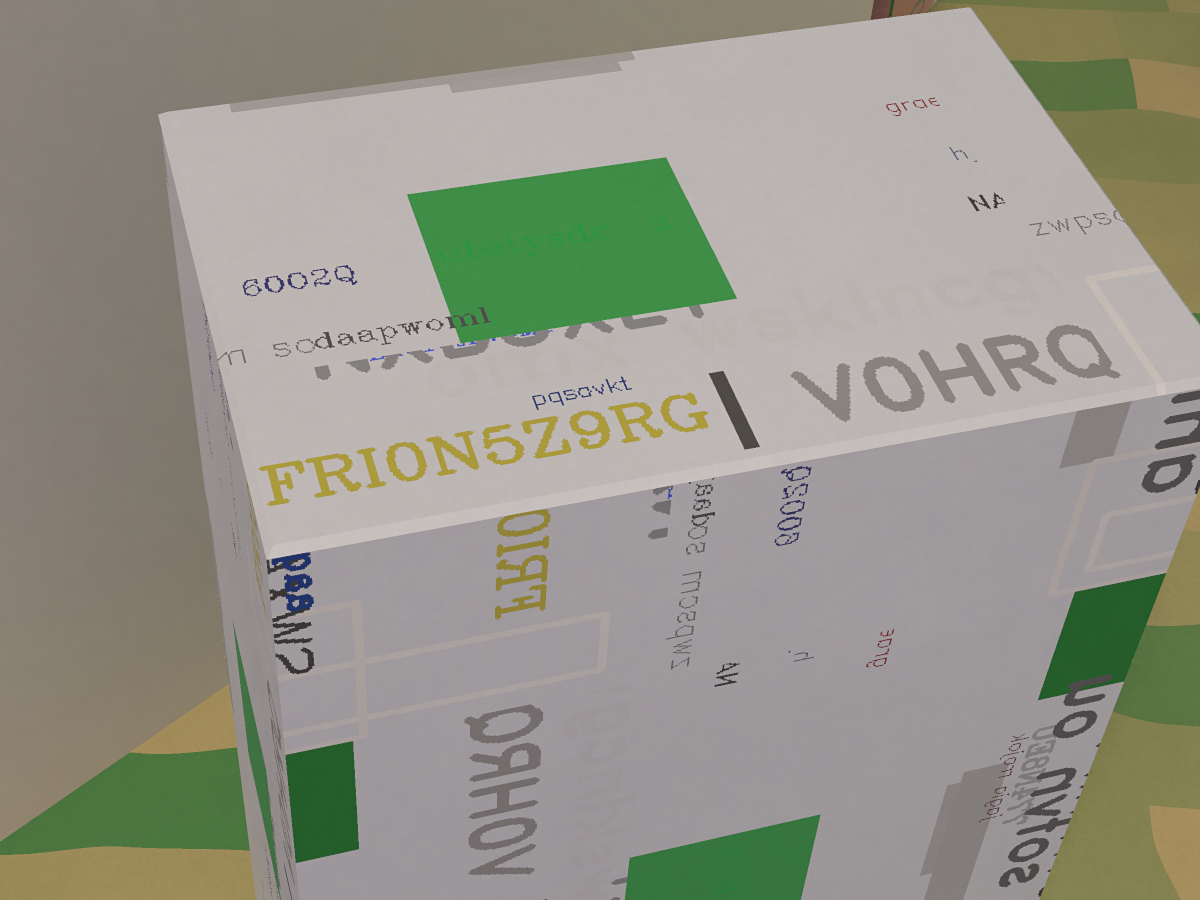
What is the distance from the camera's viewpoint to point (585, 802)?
0.698 ft

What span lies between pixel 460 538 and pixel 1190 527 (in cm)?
25.1

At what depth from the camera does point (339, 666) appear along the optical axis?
0.185 metres

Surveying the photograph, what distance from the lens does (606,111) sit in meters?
0.216

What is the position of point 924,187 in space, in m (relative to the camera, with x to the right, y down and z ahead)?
(0.033, -0.027, 0.210)

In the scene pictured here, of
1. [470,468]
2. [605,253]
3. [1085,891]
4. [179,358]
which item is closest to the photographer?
[470,468]

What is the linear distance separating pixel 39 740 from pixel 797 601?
169 mm

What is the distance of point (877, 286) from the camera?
7.84 inches

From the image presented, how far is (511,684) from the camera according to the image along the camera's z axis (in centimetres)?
19.4

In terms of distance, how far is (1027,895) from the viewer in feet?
0.846

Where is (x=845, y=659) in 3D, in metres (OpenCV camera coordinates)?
(0.025, 0.021, 0.208)

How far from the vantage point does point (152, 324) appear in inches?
11.44

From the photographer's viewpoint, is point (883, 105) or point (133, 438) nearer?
point (883, 105)

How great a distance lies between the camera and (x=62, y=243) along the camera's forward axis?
0.269m

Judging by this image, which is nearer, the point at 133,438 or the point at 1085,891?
the point at 133,438

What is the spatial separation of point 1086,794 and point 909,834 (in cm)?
12.3

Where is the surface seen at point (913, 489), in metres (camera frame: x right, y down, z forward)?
(0.029, 0.004, 0.191)

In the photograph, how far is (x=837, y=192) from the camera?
209 millimetres

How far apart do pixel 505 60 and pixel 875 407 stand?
0.483 ft

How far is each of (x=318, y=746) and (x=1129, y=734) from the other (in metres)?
0.206

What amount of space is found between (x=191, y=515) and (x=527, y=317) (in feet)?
0.468

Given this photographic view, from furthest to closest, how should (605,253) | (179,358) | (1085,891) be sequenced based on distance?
(1085,891) → (179,358) → (605,253)

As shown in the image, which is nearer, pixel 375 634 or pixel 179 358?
pixel 375 634
